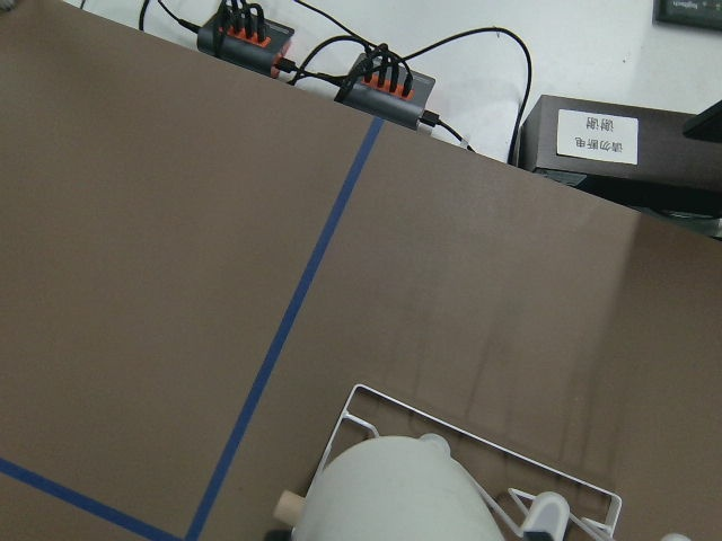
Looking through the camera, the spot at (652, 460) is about 42.5 centimeters away.
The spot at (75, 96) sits 48.9 centimeters from the camera.
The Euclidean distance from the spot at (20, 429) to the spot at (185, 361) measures 14.4 centimeters.
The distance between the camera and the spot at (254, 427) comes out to 42.9 centimeters.
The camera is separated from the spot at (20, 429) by 42.8 centimeters.
